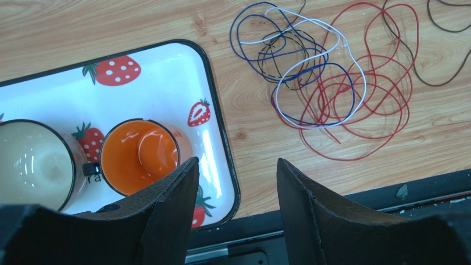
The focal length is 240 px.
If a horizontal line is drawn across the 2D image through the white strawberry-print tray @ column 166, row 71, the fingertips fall below it.
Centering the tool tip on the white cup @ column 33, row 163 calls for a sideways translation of 28.5 cm left.
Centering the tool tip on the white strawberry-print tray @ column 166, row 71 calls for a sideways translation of 10.5 cm left.
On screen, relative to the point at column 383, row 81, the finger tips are lower.
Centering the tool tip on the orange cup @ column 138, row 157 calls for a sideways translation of 14.0 cm left.
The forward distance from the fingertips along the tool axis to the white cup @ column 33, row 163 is 9.6 cm.
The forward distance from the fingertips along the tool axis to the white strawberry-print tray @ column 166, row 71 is 20.6 cm.
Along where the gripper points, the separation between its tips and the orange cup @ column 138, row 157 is 10.6 cm.
